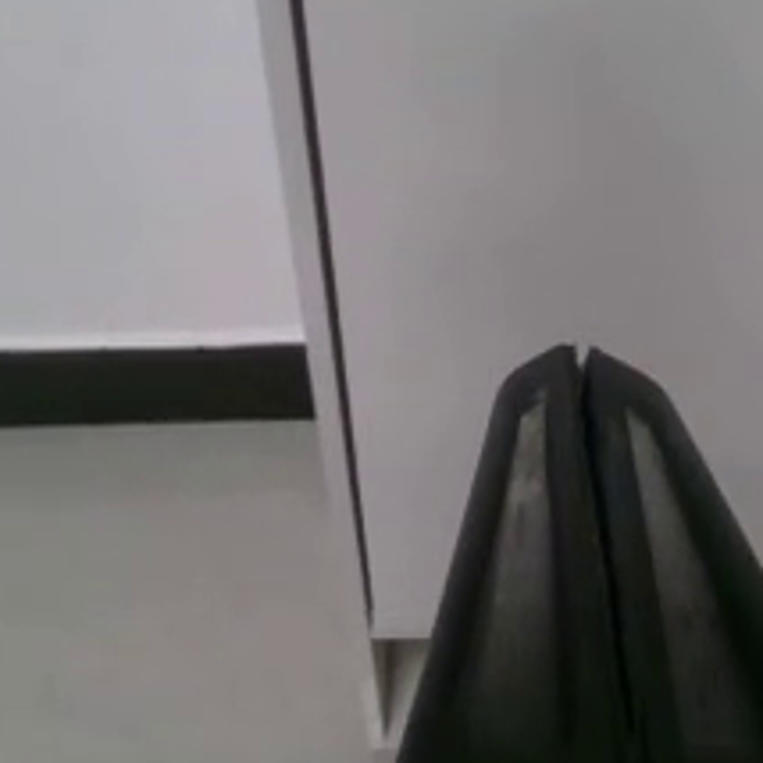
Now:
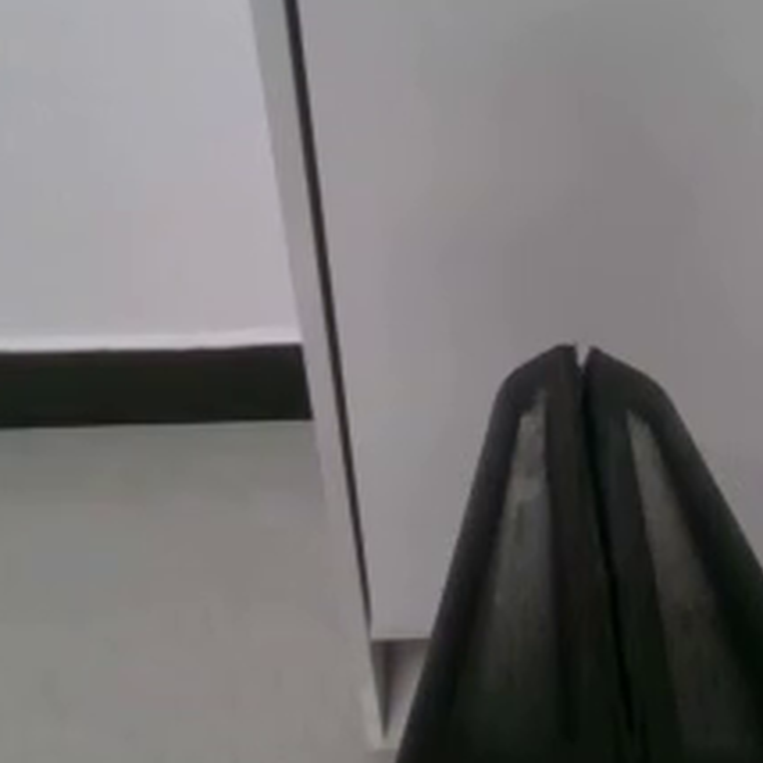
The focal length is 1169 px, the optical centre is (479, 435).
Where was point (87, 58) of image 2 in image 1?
[89, 57]
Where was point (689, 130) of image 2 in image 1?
[694, 129]
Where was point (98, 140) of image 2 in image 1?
[100, 139]
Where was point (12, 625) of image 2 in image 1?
[12, 625]
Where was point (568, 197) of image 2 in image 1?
[572, 197]
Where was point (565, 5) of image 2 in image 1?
[569, 4]
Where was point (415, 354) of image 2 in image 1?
[418, 354]
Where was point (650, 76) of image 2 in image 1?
[655, 75]
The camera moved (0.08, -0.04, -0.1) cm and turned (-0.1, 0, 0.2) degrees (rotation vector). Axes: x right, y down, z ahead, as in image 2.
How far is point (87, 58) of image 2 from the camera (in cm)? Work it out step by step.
Same point in image 1: (89, 57)
Lens distortion: small
Corrected for the turn = (89, 57) rotated by (0.1, 0, -0.2) degrees = (87, 56)
Disparity in y = 56 - 58 = -2 px, too small to triangulate
Estimated depth ≈ 60.9 cm
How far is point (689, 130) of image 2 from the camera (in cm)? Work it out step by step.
Same point in image 1: (694, 129)
Lens distortion: small
Corrected for the turn = (694, 129) rotated by (0.1, 0, -0.2) degrees = (693, 126)
Disparity in x = 693 - 689 = 4 px, too small to triangulate
Estimated depth ≈ 34.8 cm
